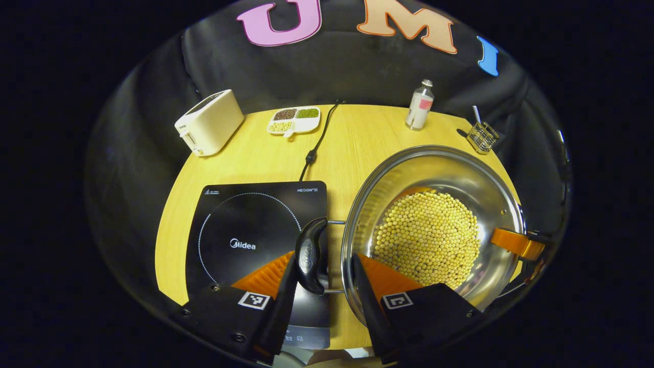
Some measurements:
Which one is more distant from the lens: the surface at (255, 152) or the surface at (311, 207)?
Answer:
the surface at (255, 152)
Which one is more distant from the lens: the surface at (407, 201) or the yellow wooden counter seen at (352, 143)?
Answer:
the yellow wooden counter seen at (352, 143)
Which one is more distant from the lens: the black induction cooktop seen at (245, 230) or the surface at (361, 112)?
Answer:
the surface at (361, 112)
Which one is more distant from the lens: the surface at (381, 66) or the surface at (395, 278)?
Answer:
the surface at (381, 66)
